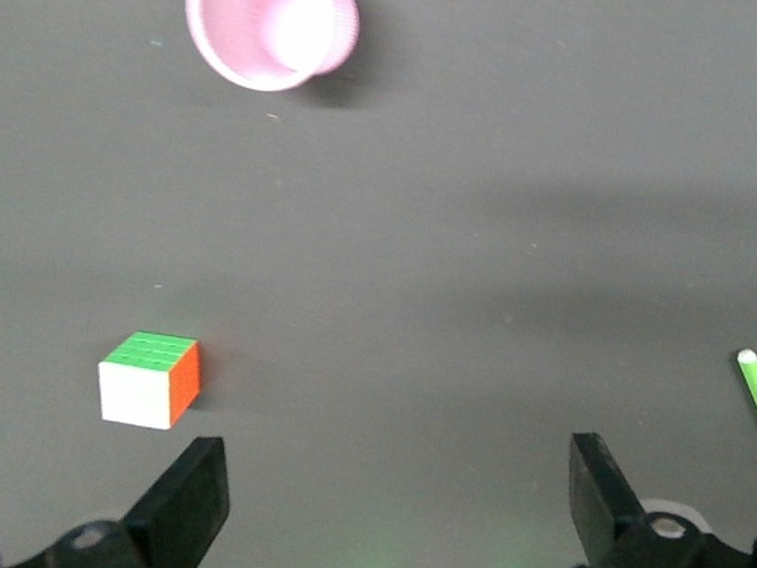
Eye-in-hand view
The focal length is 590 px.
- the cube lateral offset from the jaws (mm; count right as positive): -238
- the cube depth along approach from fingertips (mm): 337
